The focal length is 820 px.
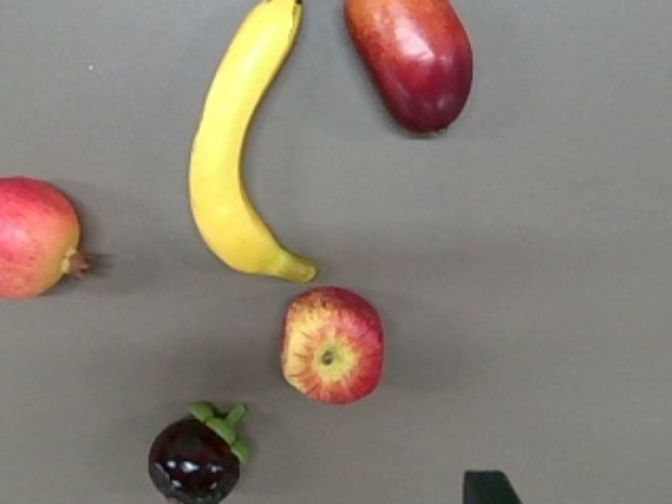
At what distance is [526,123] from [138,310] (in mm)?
292

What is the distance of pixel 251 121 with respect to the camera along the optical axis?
54.1 centimetres

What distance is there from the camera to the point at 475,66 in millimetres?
539

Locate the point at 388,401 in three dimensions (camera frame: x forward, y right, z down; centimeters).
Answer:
(58.9, 3.6, 10.3)

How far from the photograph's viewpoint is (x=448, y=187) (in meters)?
0.556

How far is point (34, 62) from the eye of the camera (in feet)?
1.731

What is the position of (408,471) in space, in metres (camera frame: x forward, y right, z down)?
(0.601, 0.050, 0.154)

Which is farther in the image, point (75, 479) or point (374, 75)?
point (75, 479)

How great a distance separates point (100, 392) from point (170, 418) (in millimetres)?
53

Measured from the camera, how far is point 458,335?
1.901 ft

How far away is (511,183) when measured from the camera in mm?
557

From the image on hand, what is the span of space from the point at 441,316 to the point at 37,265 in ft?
0.886

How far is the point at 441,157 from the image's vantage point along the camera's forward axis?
551 mm

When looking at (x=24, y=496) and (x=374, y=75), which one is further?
(x=24, y=496)

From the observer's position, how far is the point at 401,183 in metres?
0.554

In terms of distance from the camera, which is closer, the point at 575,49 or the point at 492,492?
the point at 492,492

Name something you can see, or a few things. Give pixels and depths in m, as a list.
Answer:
- dark mangosteen (198,456): 0.541 m
- red-yellow mango (410,34): 0.479 m
- pomegranate (15,238): 0.483 m

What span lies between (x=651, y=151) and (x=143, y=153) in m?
0.339
